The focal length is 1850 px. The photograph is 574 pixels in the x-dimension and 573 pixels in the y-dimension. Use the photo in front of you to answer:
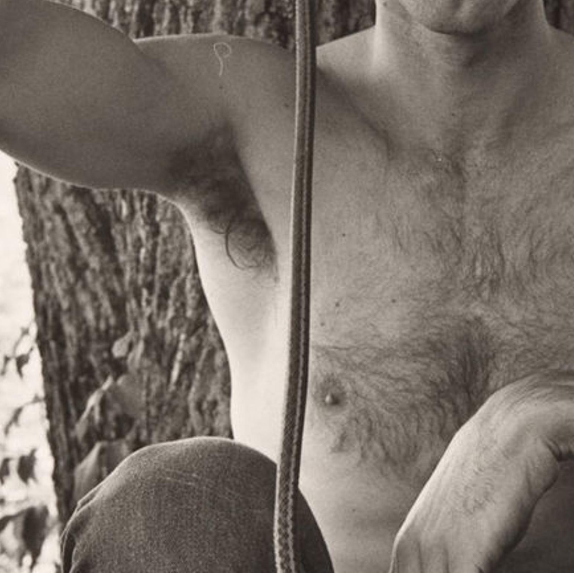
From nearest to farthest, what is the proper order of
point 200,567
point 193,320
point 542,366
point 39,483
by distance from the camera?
point 200,567, point 542,366, point 193,320, point 39,483

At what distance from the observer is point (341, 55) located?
2.76 meters

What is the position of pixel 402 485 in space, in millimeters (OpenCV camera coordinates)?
(158, 270, 2516)

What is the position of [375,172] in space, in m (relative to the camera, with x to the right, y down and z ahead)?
(0.13, -0.16, 2.63)

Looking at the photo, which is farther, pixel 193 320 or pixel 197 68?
pixel 193 320

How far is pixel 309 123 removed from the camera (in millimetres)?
2005

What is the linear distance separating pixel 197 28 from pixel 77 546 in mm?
1203

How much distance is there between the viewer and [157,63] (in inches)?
98.1

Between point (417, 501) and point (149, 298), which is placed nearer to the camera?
point (417, 501)

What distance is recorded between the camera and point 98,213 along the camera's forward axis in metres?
3.27

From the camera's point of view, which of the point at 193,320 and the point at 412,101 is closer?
the point at 412,101

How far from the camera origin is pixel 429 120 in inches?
104

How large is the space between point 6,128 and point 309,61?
0.50 metres

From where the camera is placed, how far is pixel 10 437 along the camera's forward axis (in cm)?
596

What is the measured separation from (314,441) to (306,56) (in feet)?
2.42

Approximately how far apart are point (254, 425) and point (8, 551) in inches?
76.0

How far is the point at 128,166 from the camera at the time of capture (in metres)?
2.49

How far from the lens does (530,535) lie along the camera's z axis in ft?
8.22

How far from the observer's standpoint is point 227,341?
2.72 m

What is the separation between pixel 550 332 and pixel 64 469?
124cm

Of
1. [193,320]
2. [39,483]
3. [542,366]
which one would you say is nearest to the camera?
[542,366]

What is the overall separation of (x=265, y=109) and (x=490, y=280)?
397mm

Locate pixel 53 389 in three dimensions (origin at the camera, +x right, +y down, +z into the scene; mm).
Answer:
(-420, 186, 3410)
